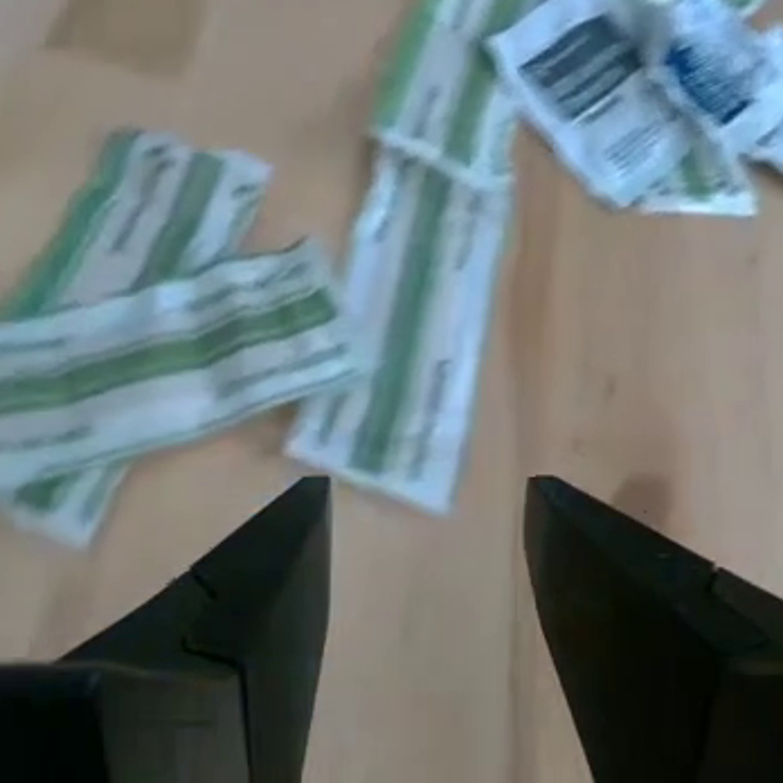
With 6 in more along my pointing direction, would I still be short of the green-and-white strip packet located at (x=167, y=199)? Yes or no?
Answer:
No
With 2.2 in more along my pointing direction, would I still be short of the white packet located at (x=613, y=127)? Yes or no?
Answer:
Yes
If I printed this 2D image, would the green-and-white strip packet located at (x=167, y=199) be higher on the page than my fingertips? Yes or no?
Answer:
Yes.
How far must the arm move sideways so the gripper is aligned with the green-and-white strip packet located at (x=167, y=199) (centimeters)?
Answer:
5.2 cm left, more or less.
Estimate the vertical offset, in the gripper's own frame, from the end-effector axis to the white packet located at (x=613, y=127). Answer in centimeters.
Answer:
It's 5.1 cm up.
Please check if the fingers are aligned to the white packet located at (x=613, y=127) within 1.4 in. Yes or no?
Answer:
No
